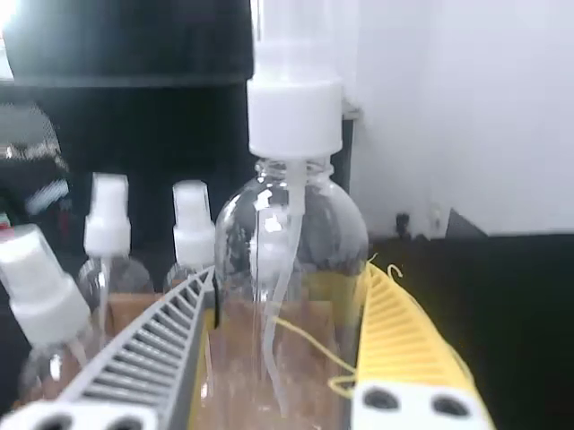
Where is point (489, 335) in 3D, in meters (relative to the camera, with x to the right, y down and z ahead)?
(0.176, 0.105, 0.339)

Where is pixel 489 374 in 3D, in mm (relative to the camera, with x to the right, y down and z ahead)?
(155, 120, 298)

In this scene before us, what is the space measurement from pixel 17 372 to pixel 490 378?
0.34m

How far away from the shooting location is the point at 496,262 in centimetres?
44.3

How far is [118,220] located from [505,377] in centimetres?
28.5

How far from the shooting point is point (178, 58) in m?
0.64

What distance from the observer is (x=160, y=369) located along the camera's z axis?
8.7 centimetres

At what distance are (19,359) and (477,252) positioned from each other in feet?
1.45

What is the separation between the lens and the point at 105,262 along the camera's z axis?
0.22m

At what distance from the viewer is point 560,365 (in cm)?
30.5

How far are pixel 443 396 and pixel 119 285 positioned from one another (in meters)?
0.20

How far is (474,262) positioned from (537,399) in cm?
18.7

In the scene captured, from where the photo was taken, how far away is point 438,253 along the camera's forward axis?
1.476ft

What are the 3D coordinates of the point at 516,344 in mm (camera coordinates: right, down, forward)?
(192, 108, 328)

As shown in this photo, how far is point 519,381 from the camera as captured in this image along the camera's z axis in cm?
29.1

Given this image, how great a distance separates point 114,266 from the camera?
0.23 metres

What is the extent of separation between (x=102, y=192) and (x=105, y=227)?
18 mm

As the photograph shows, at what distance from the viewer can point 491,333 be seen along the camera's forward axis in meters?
0.34
